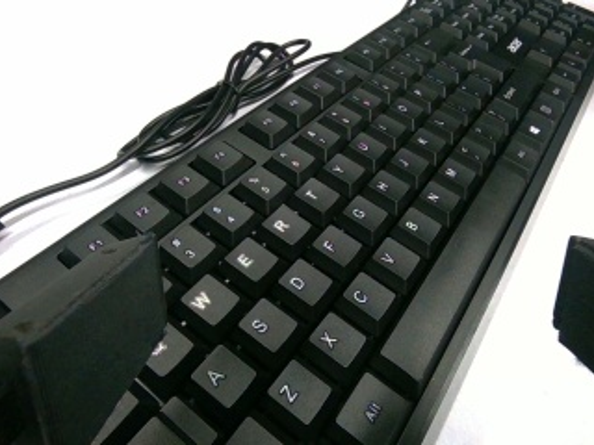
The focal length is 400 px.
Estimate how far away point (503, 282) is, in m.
0.165
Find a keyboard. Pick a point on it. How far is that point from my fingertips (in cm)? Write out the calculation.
Where the fingertips would meet: pixel (357, 249), depth ≈ 11.4 cm
Keyboard: pixel (335, 221), depth ≈ 15.4 cm
Forward = object depth - fingertip depth = 15.4 - 11.4 = 4.0 cm
Right of the fingertips ≈ -0.5 cm
Down from the fingertips ≈ -0.8 cm
Total distance = sqrt(forward^2 + right^2 + down^2) = sqrt(4.0^2 + (-0.5)^2 + (-0.8)^2) = 4.1 cm
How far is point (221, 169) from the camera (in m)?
0.157
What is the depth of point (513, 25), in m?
0.287
